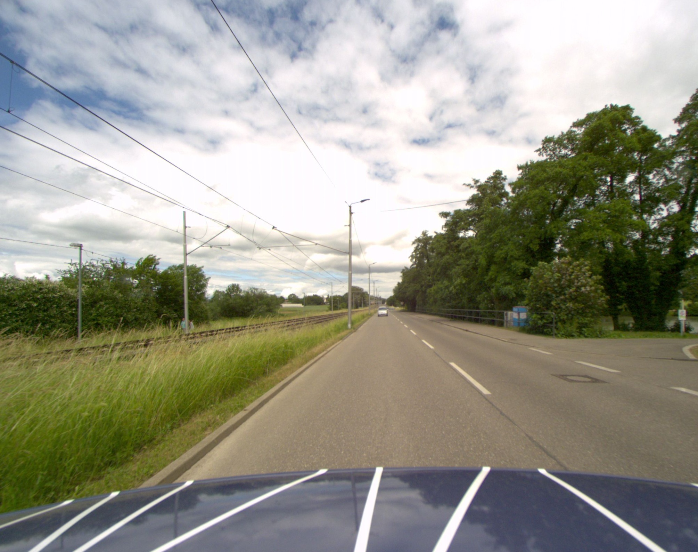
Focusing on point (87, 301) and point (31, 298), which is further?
point (87, 301)

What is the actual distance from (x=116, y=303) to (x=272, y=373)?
2433cm

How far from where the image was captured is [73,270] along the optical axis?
26486 mm

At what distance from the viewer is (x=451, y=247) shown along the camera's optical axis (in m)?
32.2

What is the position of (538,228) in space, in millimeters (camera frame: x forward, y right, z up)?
(19941, 12485, 3121)

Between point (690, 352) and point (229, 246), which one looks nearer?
point (690, 352)

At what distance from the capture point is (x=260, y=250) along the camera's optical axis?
23.5 meters

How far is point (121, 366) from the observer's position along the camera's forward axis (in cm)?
466

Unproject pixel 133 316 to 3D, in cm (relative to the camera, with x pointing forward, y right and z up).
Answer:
(2736, -1719, -337)

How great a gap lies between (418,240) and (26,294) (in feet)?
175

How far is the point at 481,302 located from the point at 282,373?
75.1 ft

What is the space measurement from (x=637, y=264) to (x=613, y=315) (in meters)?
4.80

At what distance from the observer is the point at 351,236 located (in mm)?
22396

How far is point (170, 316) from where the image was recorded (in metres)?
31.6

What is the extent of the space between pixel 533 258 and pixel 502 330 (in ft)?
23.9

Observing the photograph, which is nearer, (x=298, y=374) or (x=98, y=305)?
(x=298, y=374)

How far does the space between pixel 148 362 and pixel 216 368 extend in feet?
3.53

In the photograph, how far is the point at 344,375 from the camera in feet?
25.0

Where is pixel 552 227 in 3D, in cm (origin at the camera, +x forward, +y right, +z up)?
(1911, 1296, 305)

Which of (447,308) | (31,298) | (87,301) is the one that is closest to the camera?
(31,298)

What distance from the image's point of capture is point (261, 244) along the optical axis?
76.2 ft

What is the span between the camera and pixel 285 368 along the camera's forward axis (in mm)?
8402

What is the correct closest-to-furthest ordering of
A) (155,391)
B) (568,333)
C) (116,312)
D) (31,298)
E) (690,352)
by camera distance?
(155,391) < (690,352) < (568,333) < (31,298) < (116,312)
